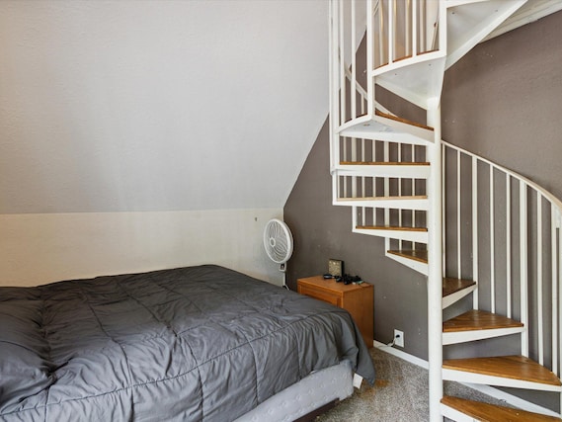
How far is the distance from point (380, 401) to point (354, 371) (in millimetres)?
357

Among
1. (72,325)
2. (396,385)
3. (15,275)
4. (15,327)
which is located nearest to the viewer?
(15,327)

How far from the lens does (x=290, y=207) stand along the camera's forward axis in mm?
4108

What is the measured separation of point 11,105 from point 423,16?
9.44 ft

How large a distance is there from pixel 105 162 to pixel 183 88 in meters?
0.94

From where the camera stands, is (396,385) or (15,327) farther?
(396,385)

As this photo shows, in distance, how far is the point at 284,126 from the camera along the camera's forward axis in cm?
330

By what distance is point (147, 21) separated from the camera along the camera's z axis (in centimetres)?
210

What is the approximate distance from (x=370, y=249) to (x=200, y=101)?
6.57 feet

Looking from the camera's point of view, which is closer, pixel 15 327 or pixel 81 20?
pixel 15 327

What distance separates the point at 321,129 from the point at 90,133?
85.7 inches

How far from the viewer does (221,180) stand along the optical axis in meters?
3.52

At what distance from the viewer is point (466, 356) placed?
234cm

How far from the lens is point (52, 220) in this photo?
295 centimetres

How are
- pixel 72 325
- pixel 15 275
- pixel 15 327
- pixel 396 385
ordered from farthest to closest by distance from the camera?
pixel 15 275
pixel 396 385
pixel 72 325
pixel 15 327

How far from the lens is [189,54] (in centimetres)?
238

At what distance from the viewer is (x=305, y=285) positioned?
121 inches

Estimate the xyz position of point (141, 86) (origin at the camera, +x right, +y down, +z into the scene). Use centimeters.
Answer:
(-103, -92, 241)

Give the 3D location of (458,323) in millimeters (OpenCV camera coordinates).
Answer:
(1073, 679, 1936)

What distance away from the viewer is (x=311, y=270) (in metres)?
3.76

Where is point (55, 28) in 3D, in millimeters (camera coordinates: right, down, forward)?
(-1328, -1078, 1918)

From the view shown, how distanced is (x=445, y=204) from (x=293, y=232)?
6.54 feet

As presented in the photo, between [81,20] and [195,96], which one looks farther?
[195,96]
